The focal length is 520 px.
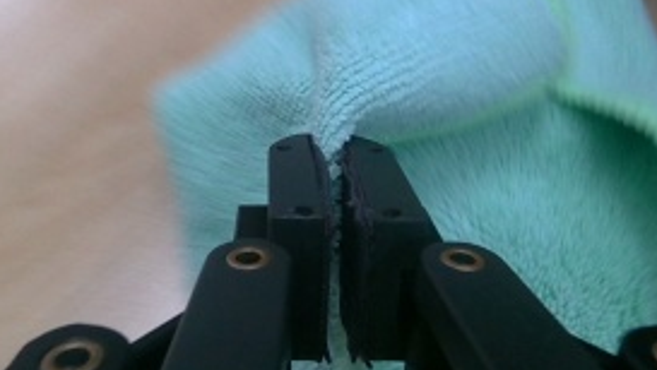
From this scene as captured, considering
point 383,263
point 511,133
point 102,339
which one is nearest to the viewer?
point 102,339

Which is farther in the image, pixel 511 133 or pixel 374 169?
pixel 511 133

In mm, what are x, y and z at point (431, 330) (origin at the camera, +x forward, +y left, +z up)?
(72, -14, -20)

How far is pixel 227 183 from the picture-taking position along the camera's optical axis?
0.485ft

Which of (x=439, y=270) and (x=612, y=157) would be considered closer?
(x=439, y=270)

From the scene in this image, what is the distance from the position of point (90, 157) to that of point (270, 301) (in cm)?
11.1

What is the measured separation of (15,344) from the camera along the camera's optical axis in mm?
131

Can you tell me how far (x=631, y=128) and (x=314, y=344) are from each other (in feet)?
0.409

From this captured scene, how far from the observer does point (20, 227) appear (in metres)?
0.144

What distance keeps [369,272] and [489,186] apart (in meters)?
0.081

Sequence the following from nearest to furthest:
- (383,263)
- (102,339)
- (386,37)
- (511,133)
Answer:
(102,339), (383,263), (386,37), (511,133)

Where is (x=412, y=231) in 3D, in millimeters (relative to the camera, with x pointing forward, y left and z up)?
(84, -13, -7)

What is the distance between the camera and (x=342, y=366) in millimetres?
103

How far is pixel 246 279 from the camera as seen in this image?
0.237ft

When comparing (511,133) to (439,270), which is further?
(511,133)

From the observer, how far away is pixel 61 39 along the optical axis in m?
0.172

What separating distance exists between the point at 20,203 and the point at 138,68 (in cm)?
5.7

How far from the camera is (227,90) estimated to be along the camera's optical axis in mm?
154

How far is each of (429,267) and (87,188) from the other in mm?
115

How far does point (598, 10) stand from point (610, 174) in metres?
0.056

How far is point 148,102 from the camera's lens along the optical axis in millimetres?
164

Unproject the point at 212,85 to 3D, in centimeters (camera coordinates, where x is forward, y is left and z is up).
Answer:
(15.7, 3.5, 3.1)

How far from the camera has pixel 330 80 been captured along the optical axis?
0.422 feet
